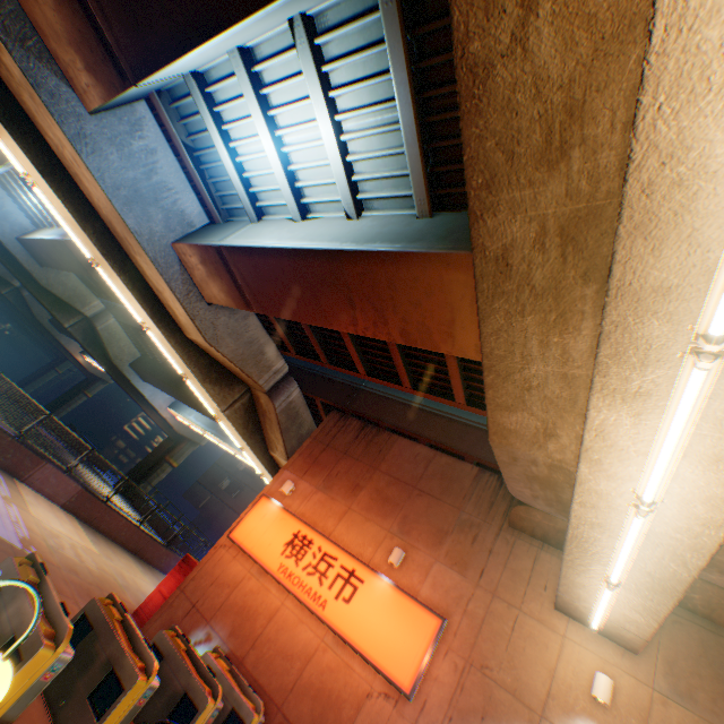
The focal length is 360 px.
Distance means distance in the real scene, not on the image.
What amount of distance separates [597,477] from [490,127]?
422 centimetres

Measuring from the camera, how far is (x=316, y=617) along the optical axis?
918 centimetres

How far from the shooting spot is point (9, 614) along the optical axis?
15.1 feet

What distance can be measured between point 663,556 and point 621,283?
163 inches

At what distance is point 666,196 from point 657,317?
0.98m

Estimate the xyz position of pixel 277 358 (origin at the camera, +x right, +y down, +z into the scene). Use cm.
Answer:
(-342, -16, 1468)

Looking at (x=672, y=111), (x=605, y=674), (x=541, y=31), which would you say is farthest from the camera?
(x=605, y=674)

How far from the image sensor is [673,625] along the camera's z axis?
7.31 metres

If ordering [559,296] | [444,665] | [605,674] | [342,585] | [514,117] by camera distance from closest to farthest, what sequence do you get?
[514,117] → [559,296] → [605,674] → [444,665] → [342,585]

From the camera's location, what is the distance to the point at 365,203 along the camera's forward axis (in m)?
7.73

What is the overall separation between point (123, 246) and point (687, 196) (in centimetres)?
1282

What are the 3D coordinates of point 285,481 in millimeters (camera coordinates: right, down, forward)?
(-2663, 4162, 12625)

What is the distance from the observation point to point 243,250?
8727 millimetres

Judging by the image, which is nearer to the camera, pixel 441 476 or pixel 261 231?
pixel 261 231

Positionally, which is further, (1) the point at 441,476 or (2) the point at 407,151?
(1) the point at 441,476

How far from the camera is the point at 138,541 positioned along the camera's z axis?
1738 cm

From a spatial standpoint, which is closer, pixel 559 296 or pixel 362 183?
pixel 559 296

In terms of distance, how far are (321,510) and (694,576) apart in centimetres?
891

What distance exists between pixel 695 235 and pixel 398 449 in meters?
10.6

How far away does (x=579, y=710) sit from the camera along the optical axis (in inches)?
267

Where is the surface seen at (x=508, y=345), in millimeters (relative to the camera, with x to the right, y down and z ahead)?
(1955, -219, 4832)

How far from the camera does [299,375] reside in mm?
17188

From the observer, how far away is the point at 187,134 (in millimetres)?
9625
